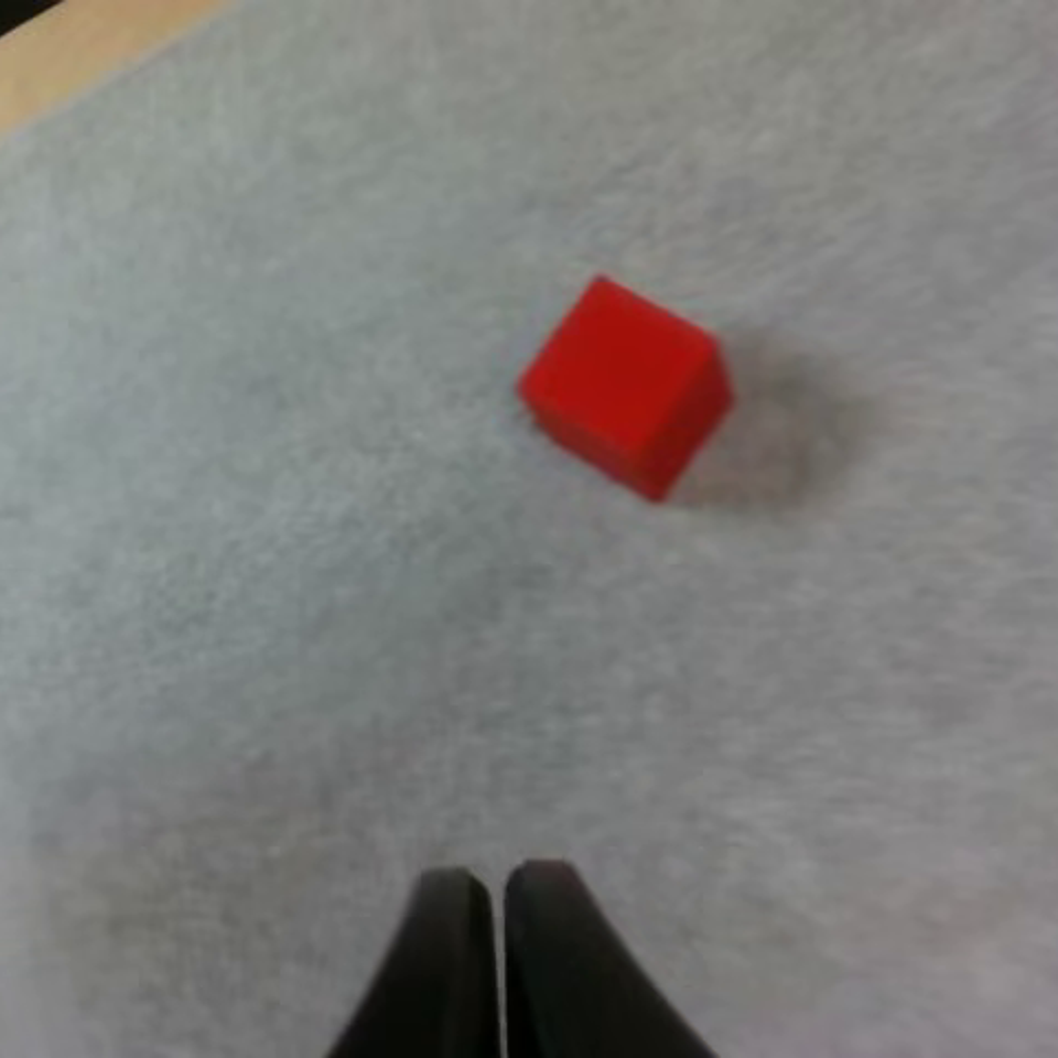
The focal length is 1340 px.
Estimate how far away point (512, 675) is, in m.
0.367
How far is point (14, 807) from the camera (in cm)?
40.9
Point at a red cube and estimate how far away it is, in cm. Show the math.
Pixel: (624, 386)
Edge pixels: (556, 333), (703, 437)
Size in pixels = sqrt((703 - 556)^2 + (437 - 333)^2) = 180 px
Actual size: about 4.9 cm
Distance from the camera = focal length * actual size / size in pixels = 1340 * 4.9 / 180 = 36.5 cm
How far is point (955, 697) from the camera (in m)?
0.327
